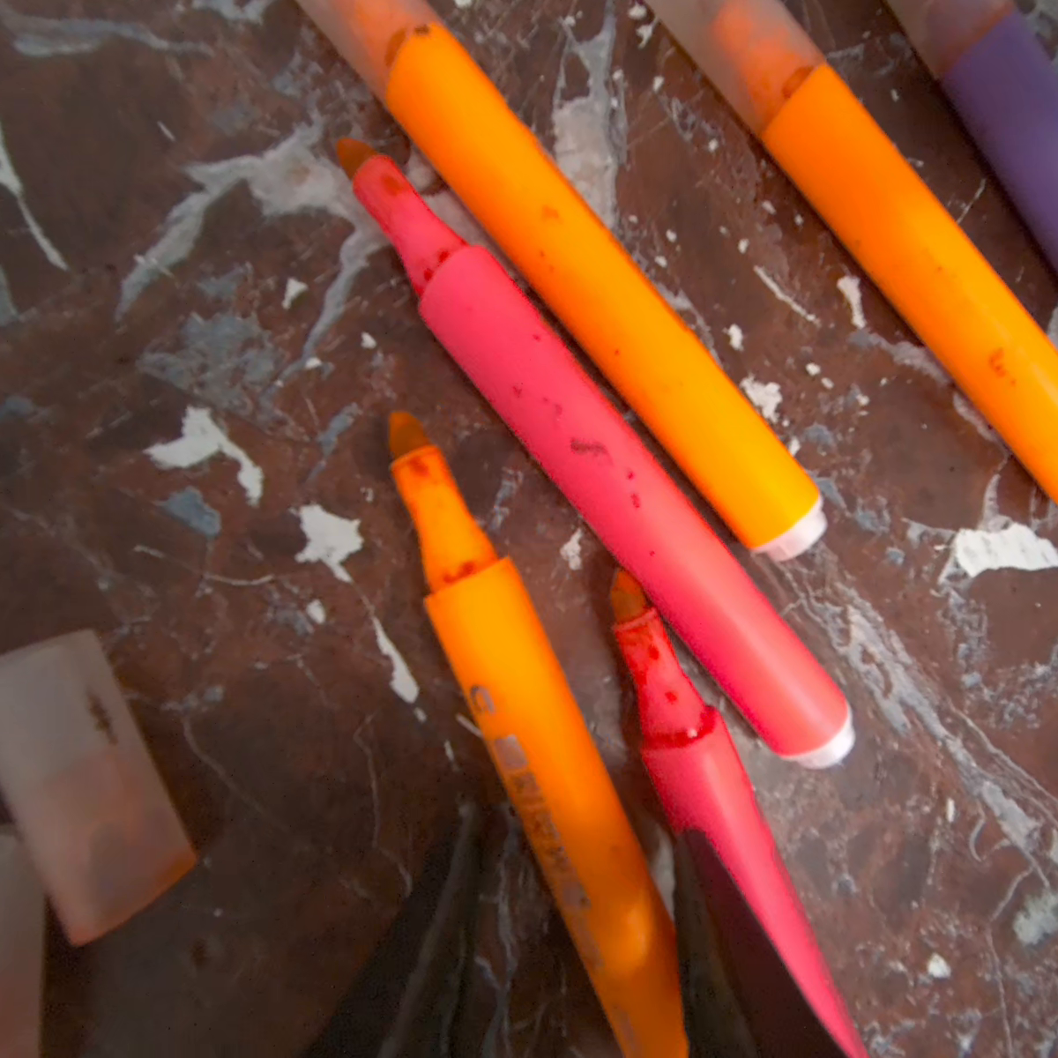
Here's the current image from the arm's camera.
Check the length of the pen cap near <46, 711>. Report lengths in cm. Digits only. 3.6
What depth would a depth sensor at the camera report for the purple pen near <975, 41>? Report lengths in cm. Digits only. 11.7
